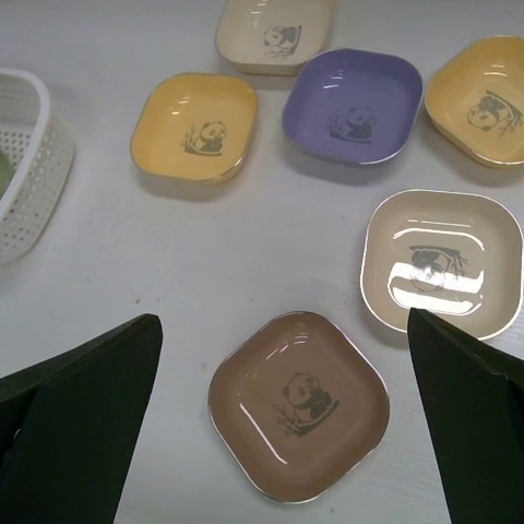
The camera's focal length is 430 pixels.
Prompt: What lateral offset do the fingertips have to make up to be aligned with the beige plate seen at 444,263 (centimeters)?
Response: Roughly 15.2 centimeters right for the beige plate seen at 444,263.

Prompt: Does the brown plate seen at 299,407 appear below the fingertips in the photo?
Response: Yes.

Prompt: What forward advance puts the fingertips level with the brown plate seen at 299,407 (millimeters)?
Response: 76 millimeters forward.

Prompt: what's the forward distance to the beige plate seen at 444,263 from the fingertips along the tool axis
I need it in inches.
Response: That'd be 7.7 inches.

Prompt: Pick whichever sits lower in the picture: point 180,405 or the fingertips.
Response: Point 180,405 is lower in the picture.

